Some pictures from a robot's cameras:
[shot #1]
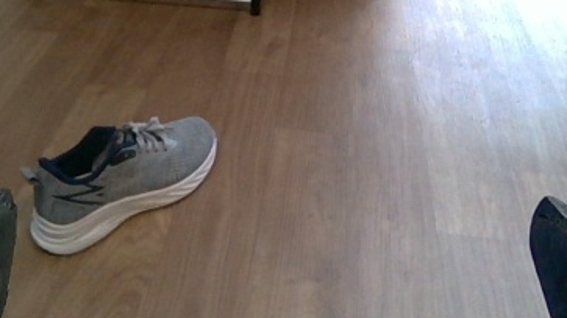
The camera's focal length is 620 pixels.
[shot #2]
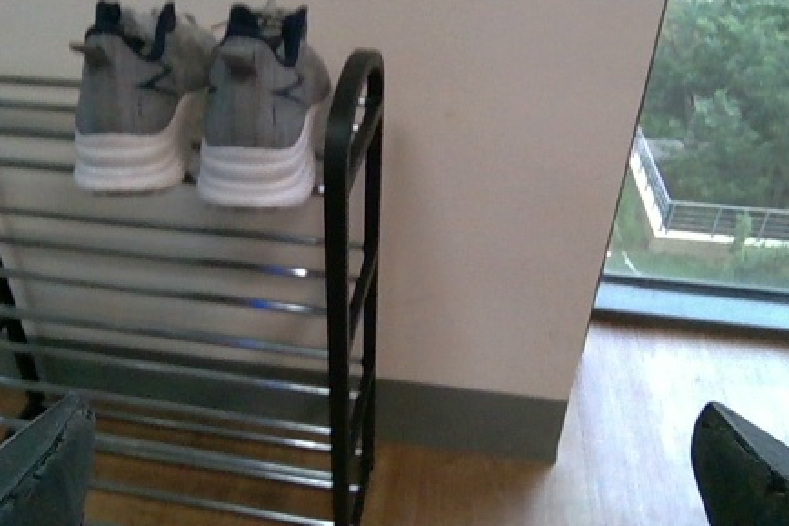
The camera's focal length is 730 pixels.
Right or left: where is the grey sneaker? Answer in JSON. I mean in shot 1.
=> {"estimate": "left"}
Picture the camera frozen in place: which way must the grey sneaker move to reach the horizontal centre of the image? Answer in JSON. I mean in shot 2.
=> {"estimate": "right"}
